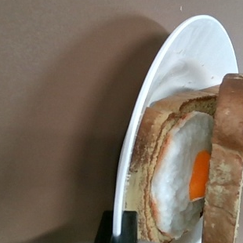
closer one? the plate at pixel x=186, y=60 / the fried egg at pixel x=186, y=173 fried egg
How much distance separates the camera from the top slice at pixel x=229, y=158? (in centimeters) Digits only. 16.2
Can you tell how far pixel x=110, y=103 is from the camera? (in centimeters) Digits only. 17.8
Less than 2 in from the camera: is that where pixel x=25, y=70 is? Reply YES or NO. NO.
